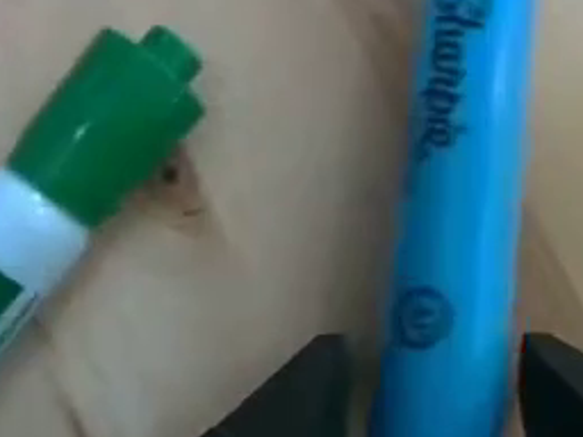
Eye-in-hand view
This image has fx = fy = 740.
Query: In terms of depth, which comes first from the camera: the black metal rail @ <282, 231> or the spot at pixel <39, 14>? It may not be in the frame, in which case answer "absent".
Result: absent
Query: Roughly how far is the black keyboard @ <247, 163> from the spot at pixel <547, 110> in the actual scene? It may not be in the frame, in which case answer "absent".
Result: absent
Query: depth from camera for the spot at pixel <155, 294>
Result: about 111 millimeters
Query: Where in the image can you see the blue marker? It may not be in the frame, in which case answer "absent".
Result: <447, 233>
